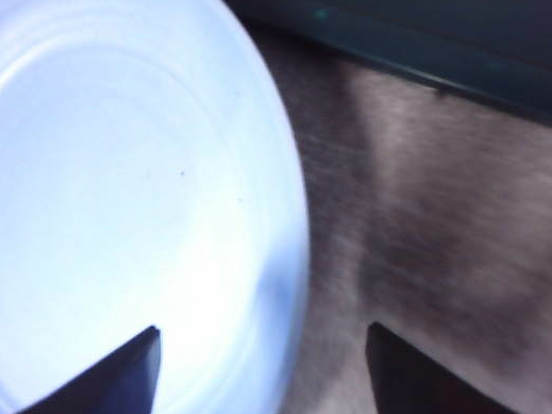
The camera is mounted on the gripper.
table visible - Y
distant one of the surface at x=527, y=89, the surface at x=36, y=238 - The surface at x=36, y=238
farther from viewpoint the surface at x=50, y=228 vs the surface at x=502, y=352 - The surface at x=50, y=228
